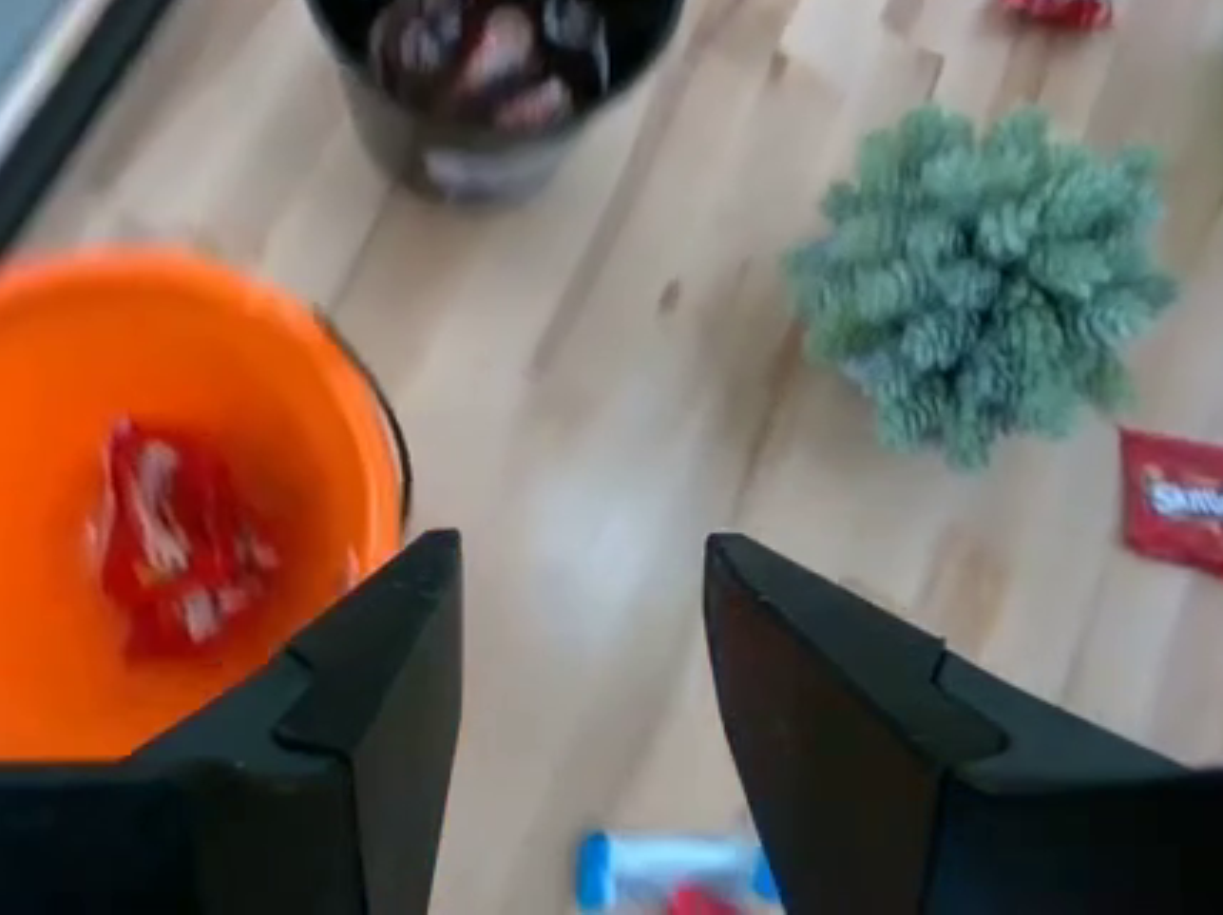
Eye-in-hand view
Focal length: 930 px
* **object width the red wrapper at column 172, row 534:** 6.0 centimeters
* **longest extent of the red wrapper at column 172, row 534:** 9.8 centimeters
